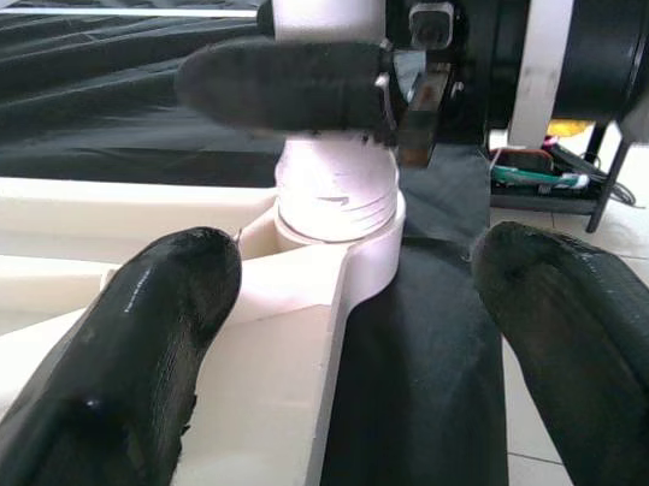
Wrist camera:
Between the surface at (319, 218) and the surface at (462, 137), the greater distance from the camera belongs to the surface at (319, 218).
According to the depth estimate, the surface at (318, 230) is one hundred seventy-six millimetres from the camera.
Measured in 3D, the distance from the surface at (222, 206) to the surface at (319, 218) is fifty-one millimetres.
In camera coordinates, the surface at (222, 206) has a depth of two hundred three millimetres.
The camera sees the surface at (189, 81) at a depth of one hundred thirty millimetres.
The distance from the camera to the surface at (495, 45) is one hundred twenty-three millimetres.
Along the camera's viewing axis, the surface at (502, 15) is one hundred nineteen millimetres out.
